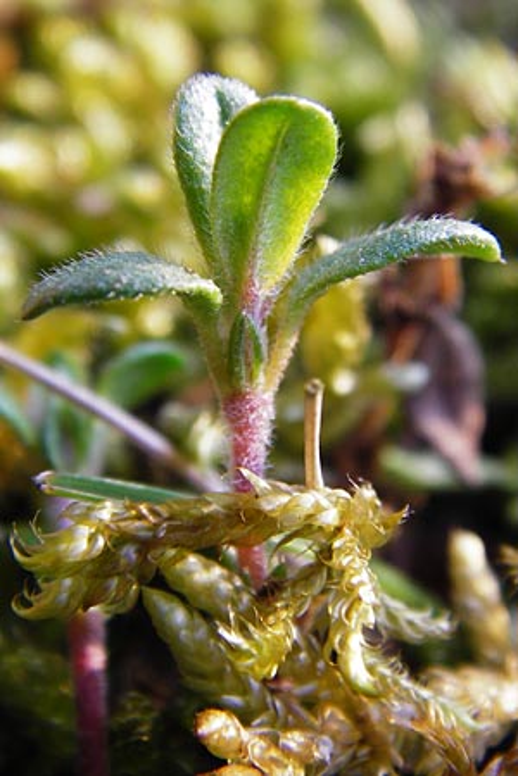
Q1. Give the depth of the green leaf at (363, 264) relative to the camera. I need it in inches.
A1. 1.7

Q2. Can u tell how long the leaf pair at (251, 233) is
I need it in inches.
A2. 0.5

